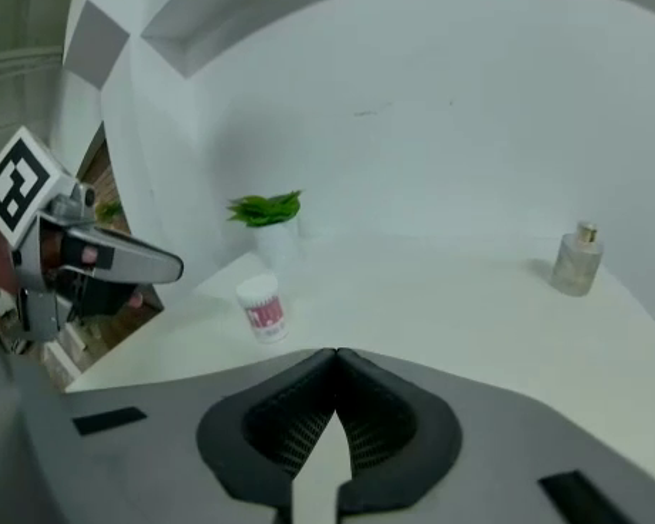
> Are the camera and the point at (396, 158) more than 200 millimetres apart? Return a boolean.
true
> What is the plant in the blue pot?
The pot is white, and it holds a leafy green plant.
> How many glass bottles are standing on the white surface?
There is one glass bottle on the white surface.
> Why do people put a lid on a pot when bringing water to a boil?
A lid keeps the heat in, so the water boils sooner.
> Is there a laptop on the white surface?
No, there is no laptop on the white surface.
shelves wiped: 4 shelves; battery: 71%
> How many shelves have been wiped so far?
4 shelves
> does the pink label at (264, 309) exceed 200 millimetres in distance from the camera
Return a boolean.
true
